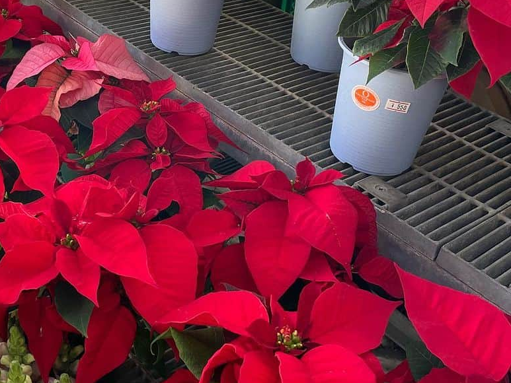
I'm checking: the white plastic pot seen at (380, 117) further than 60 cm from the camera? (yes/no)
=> yes
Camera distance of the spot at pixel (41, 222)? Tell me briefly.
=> Roughly 95.3 cm.
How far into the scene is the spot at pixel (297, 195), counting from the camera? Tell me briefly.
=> Somewhere near 99.3 cm.
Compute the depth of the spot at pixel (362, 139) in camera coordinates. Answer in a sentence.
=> The camera is 108.3 cm from the spot at pixel (362, 139).
